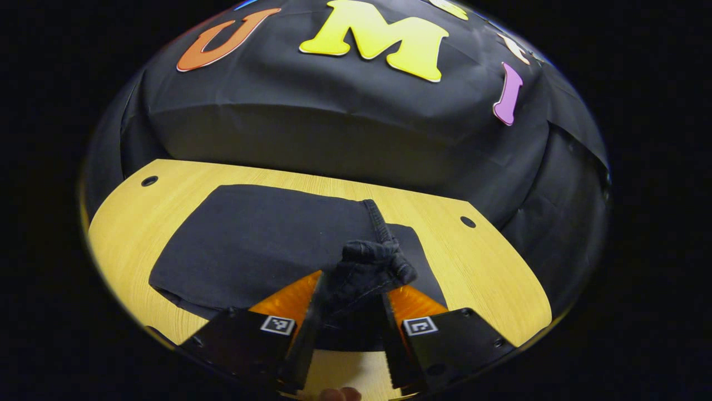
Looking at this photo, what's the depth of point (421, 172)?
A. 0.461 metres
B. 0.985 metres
A
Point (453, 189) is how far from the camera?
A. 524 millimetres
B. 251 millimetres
A
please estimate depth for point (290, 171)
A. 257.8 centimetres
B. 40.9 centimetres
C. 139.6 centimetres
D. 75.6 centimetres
B
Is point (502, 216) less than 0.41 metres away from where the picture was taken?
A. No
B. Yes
A
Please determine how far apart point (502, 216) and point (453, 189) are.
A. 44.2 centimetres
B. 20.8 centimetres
A
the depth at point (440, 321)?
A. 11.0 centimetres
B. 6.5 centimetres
B
